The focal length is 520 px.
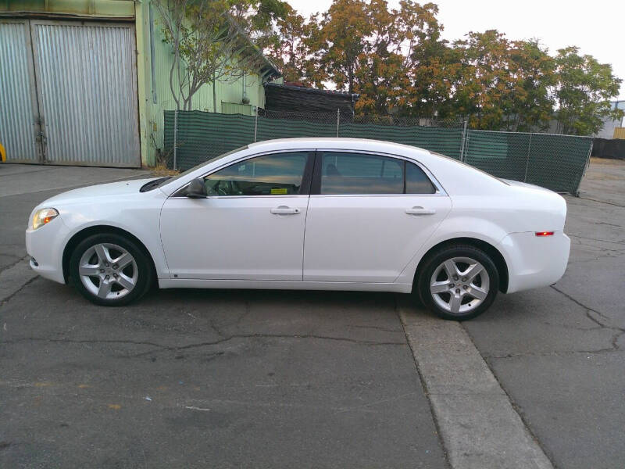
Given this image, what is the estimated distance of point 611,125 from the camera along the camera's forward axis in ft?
167

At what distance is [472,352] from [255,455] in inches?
83.3

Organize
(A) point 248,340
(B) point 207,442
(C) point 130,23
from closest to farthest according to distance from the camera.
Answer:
(B) point 207,442 < (A) point 248,340 < (C) point 130,23

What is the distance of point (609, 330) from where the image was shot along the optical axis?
4.70m

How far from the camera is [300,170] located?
15.6 ft

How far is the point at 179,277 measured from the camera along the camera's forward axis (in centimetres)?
477

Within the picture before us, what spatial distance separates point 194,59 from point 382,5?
22.5m

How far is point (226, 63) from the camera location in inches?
778

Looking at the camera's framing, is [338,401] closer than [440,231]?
Yes

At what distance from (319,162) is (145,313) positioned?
2096 millimetres

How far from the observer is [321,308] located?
16.4ft

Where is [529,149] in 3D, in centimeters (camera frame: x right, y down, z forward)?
(611, -239, 1461)

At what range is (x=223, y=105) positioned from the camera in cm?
2211

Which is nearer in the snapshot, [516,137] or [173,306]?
[173,306]

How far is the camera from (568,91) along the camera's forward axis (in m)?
38.2

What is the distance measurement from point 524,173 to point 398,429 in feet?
43.5

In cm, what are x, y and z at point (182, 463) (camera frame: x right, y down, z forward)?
(-68, 119, 269)

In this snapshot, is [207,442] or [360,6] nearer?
[207,442]

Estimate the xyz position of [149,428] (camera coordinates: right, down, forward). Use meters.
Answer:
(-0.93, 1.11, 2.97)

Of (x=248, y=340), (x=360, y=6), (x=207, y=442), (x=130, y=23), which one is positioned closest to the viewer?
(x=207, y=442)

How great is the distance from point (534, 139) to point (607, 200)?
2702 millimetres

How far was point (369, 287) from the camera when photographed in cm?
479

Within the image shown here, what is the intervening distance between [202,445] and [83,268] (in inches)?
99.9
